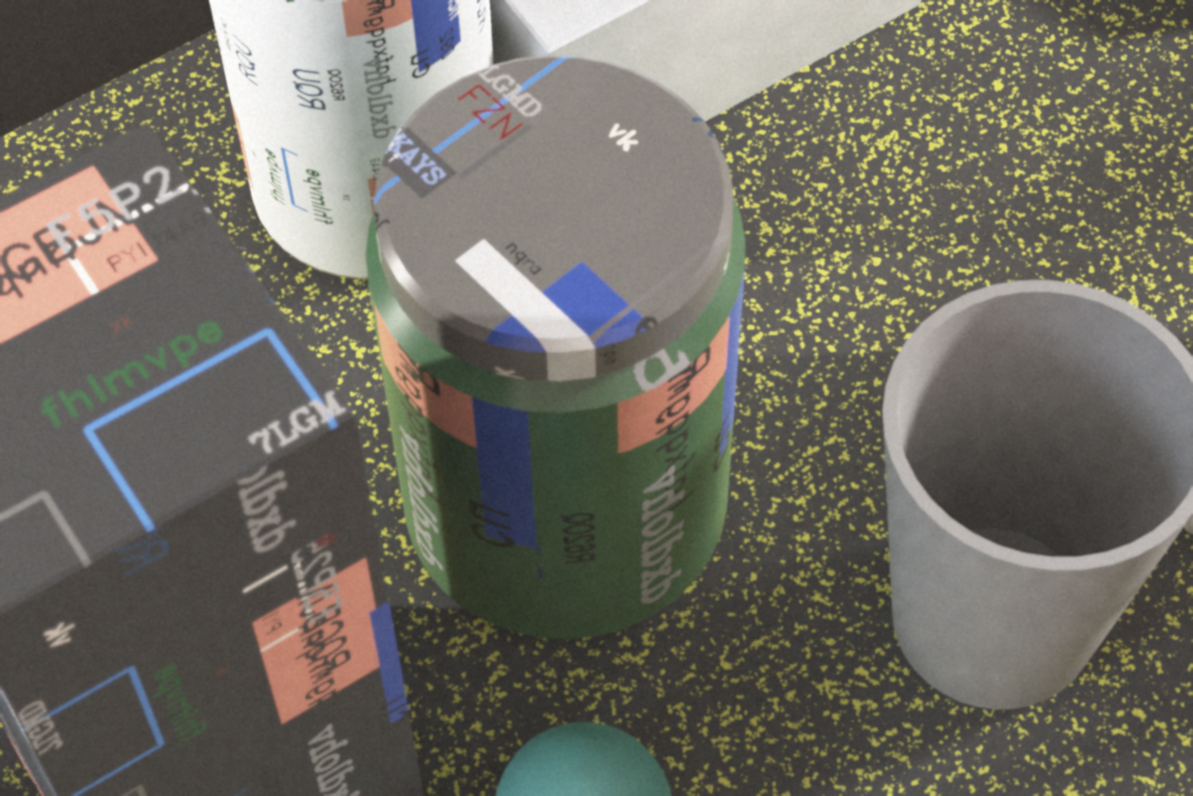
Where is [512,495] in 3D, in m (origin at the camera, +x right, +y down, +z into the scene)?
(-0.018, 0.021, 0.553)

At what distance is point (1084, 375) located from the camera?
0.574m

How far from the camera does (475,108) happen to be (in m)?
0.533

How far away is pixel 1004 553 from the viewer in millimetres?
524

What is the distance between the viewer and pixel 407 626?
62.1 cm

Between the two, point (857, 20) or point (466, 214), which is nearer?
point (466, 214)

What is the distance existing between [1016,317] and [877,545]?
90 mm

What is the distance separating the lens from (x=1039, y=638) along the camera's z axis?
1.843 feet

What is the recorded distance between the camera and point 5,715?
1.670ft

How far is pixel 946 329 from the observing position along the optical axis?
555mm

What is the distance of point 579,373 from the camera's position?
1.683 ft

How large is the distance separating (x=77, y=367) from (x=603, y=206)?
0.131 meters

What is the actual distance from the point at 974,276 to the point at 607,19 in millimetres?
120

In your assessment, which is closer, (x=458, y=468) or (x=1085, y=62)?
(x=458, y=468)

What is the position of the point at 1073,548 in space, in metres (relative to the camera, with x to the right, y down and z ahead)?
(0.114, 0.036, 0.618)

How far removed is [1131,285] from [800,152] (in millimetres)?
94

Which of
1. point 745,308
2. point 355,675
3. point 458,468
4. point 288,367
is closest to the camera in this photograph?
point 288,367

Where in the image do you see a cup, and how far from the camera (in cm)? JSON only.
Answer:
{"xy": [1034, 471], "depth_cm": 60.7}
